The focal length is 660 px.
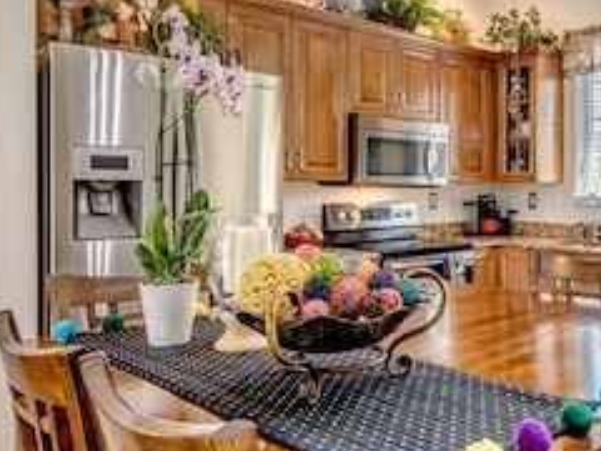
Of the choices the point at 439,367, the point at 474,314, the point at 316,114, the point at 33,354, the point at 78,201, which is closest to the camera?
the point at 33,354

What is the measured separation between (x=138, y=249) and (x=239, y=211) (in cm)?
168

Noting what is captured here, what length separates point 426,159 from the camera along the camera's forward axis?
14.4ft

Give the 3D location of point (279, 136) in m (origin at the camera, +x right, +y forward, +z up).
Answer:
(-0.06, 3.51, 0.45)

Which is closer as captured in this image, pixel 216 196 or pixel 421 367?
pixel 421 367

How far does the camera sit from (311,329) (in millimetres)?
1264

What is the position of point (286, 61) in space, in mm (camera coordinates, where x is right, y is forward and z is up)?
(-33, 3868, 925)

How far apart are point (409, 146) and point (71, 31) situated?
204cm

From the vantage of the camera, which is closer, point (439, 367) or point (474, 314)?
point (439, 367)

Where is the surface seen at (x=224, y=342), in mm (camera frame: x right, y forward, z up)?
(-155, 1705, -276)

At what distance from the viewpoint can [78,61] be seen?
2.82 m

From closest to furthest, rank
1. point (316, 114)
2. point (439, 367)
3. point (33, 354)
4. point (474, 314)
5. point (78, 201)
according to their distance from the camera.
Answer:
point (33, 354), point (439, 367), point (474, 314), point (78, 201), point (316, 114)

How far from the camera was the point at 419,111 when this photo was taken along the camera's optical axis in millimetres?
4405

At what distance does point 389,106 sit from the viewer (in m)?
4.27

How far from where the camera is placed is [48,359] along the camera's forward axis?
119 centimetres

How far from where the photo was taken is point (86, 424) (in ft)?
3.89

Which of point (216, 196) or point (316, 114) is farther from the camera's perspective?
point (316, 114)

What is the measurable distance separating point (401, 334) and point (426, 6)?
139 inches

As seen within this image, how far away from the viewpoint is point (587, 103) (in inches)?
177

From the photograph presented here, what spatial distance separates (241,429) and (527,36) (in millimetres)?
4507

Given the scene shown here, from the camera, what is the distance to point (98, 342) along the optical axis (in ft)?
6.08

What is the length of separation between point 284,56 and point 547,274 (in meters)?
2.23

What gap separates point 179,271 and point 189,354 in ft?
0.67
